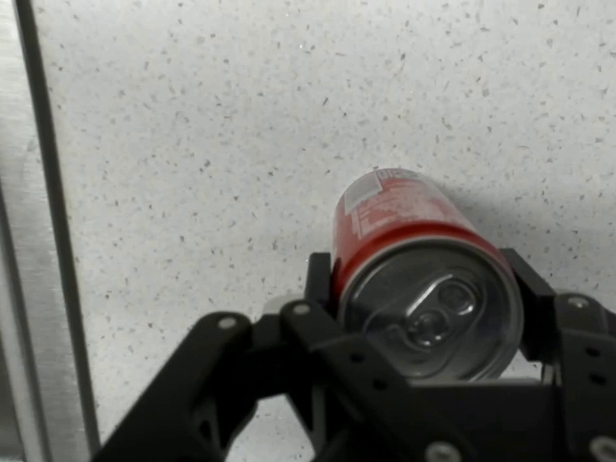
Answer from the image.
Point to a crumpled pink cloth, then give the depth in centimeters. There isn't a crumpled pink cloth in this view.
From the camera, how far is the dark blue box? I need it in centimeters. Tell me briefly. I don't see any dark blue box in this image.
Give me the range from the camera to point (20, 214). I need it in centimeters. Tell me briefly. It's 24.6 centimeters away.
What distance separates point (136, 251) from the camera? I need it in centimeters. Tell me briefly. About 25.2 centimeters.
